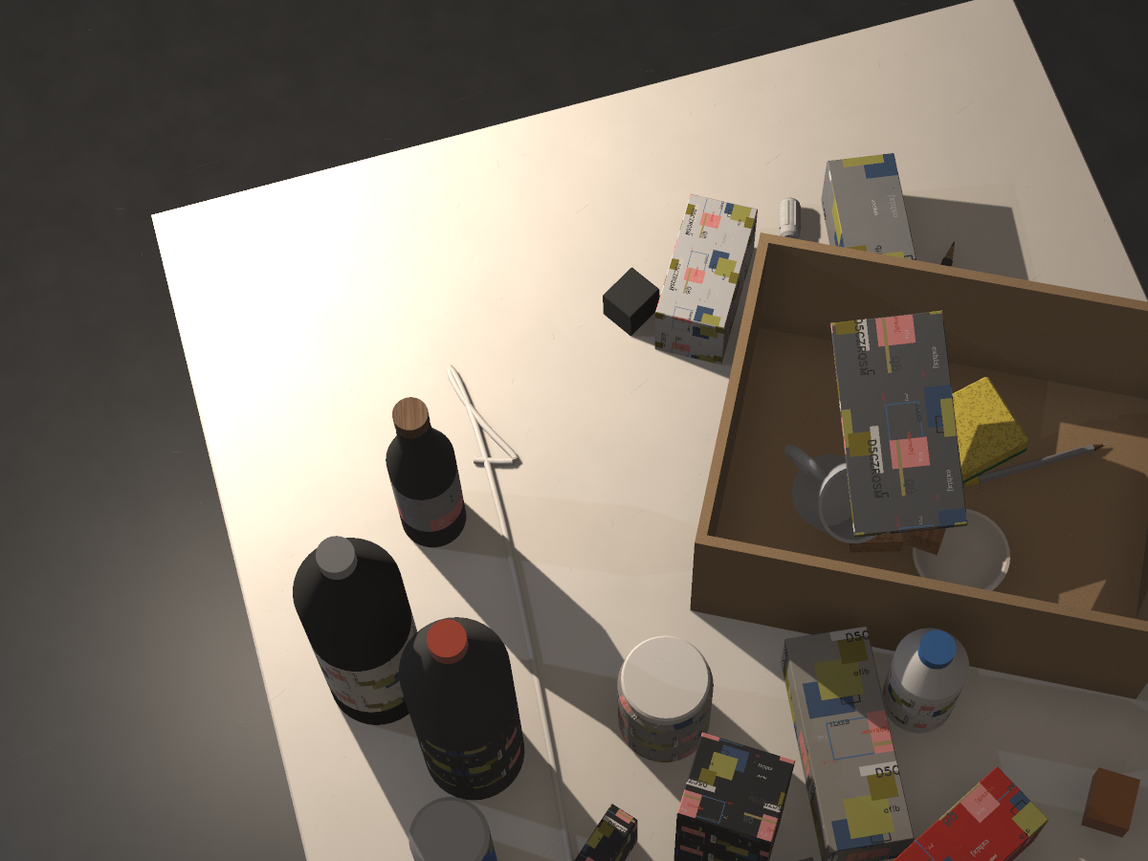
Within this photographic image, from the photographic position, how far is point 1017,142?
2.168 meters

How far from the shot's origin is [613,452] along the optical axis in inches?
80.46

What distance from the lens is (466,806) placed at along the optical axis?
1.787m

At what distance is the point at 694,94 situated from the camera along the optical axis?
220.0cm

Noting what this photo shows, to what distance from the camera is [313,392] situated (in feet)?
6.815

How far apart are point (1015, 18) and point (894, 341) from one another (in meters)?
0.520

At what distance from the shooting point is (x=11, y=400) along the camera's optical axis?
285.7 centimetres

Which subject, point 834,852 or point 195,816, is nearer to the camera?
point 834,852

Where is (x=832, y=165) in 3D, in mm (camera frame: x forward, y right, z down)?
(2075, 245, -251)

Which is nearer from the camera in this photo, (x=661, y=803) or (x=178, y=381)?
(x=661, y=803)

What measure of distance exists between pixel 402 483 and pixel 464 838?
0.310 meters

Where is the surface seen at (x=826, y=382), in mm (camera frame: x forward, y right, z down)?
(2064, 237, -45)

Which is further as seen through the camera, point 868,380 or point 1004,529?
point 1004,529

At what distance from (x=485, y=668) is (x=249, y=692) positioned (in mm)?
1063

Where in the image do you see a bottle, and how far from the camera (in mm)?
(356, 625), 1722 mm

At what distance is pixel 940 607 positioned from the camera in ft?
6.023

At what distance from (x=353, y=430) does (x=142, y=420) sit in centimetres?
85.6

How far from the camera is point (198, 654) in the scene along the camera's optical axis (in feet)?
8.887
